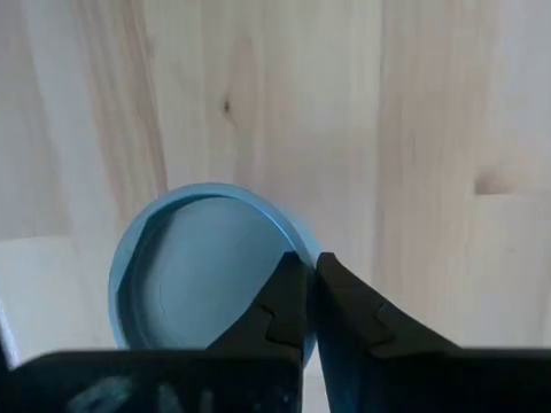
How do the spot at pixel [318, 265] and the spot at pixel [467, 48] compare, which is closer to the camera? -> the spot at pixel [318, 265]
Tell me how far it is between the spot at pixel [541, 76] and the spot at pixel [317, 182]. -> approximately 4.1 inches
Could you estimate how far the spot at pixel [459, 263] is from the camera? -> approximately 7.1 inches
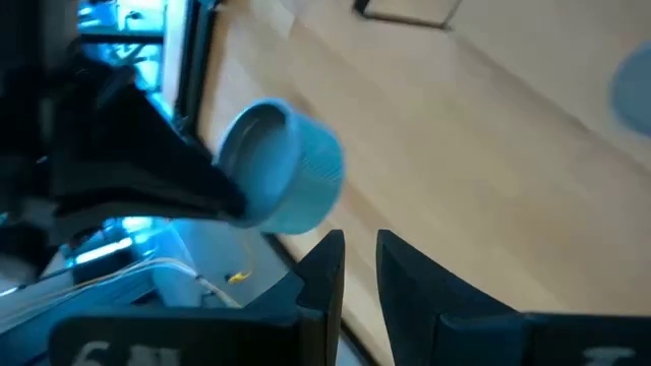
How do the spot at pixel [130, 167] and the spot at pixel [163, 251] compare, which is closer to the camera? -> the spot at pixel [130, 167]
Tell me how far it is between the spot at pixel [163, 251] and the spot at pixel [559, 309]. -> approximately 176.1 inches
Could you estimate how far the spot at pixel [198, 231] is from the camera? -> approximately 125.0 inches
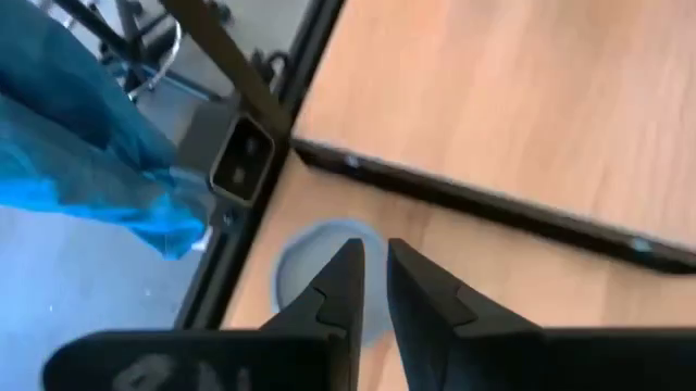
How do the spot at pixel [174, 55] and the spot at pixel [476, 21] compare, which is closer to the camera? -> the spot at pixel [476, 21]
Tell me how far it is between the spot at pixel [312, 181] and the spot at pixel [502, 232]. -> approximately 4.5 inches
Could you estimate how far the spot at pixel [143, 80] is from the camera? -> approximately 47.8 inches
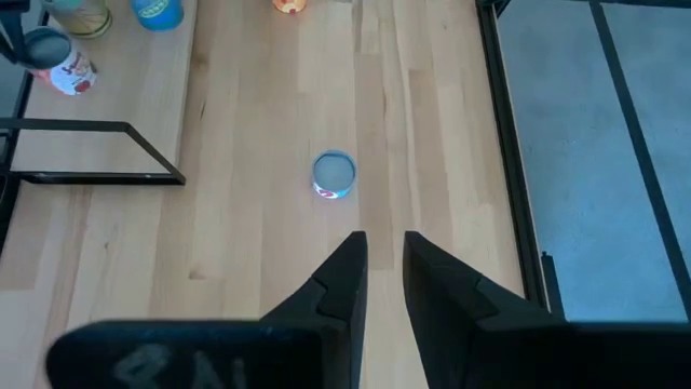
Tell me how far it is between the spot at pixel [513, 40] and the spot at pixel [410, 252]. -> approximately 79.1 inches
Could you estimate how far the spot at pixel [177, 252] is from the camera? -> approximately 18.8 inches
